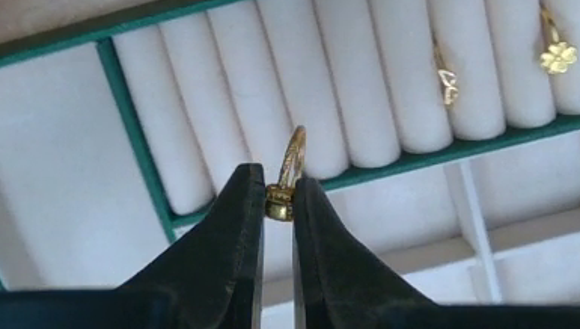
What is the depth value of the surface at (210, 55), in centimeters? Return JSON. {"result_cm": 19.4}
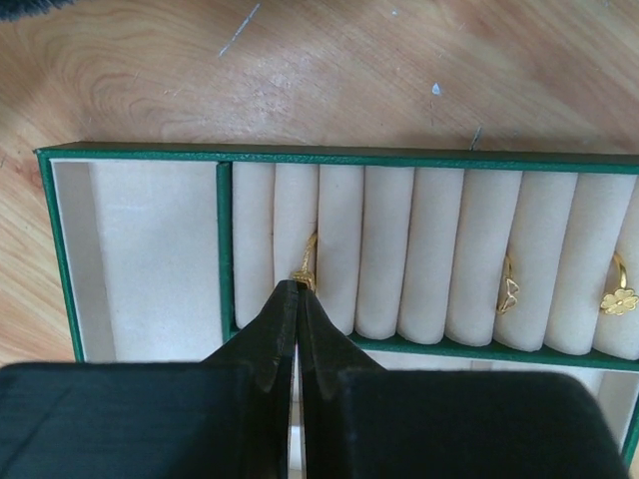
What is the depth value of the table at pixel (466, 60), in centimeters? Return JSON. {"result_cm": 14.5}
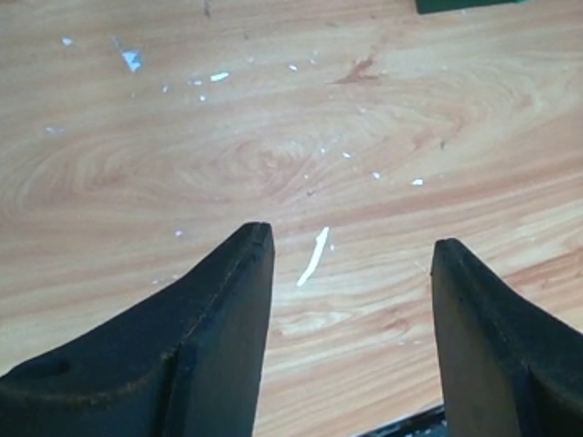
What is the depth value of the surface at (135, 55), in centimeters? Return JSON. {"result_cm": 32.7}
